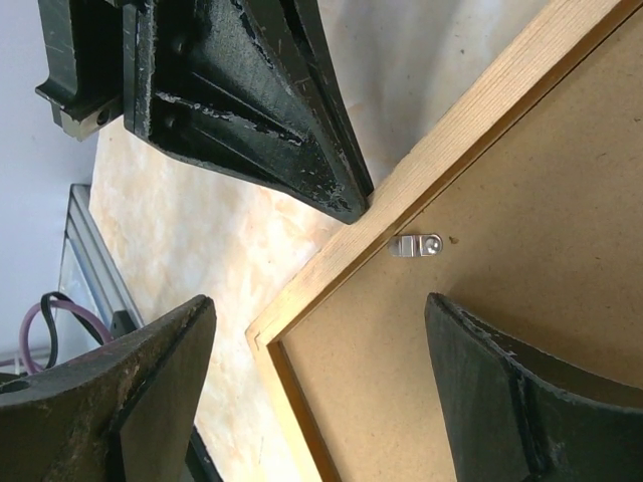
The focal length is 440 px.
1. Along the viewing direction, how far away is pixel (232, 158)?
It's 15.7cm away.
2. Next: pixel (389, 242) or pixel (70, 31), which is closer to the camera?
Pixel (70, 31) is nearer.
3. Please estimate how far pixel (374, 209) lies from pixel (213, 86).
6.8cm
